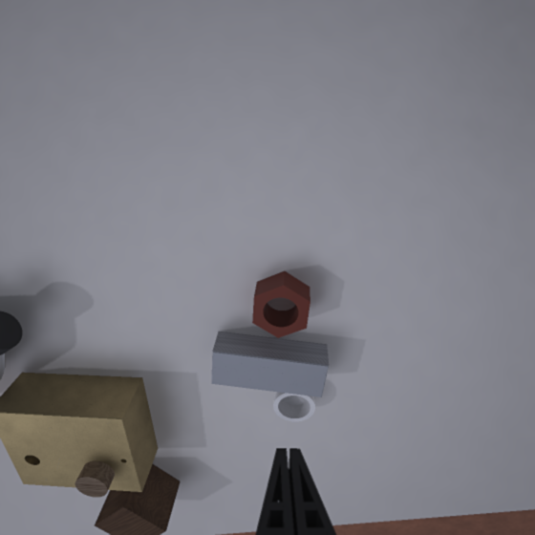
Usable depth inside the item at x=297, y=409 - 1.3 cm
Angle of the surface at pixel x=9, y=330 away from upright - 0°
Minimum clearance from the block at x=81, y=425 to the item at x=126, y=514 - 1.5 cm
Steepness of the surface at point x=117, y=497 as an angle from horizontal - 90°
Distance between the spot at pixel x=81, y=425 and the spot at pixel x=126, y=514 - 11.0 cm
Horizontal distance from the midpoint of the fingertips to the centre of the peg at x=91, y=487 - 24.2 cm
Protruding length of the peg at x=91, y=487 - 1.4 cm
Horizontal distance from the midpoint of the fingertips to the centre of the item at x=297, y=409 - 12.6 cm
